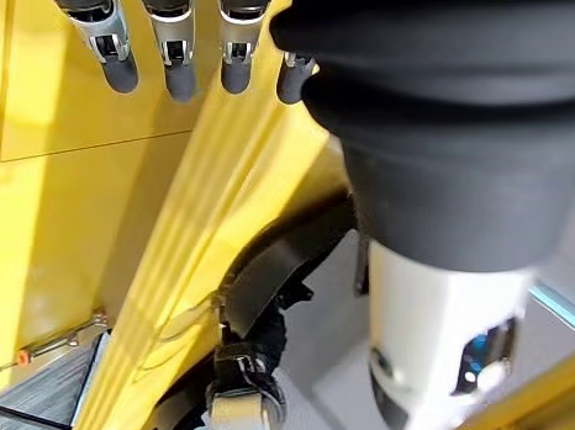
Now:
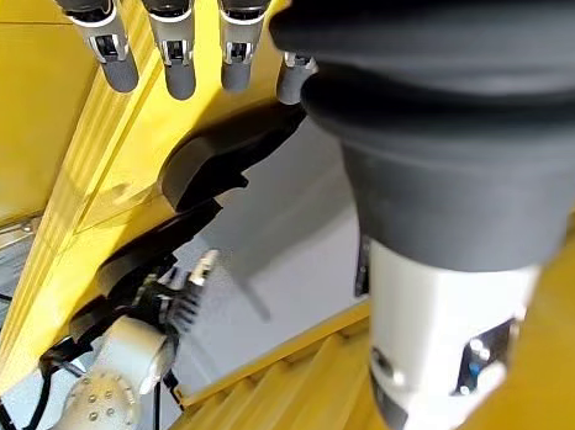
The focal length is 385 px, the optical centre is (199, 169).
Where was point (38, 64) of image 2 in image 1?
[85, 184]
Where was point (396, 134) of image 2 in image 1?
on the gripper
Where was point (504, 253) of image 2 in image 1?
on the gripper
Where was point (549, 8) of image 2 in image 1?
on the gripper
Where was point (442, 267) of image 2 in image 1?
on the gripper
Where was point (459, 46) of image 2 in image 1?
on the gripper
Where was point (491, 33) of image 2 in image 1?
on the gripper
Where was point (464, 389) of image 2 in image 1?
on the gripper
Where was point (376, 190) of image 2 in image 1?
on the gripper
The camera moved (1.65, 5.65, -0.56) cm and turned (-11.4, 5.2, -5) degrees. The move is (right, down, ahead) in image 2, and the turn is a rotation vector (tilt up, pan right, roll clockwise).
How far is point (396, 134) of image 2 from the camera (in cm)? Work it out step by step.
Match in image 1: it moves with the camera, so can't triangulate
Depth by eye ~ 5.6 cm
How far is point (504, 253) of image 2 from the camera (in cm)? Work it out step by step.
Match in image 1: it moves with the camera, so can't triangulate
Depth by eye ~ 6.0 cm
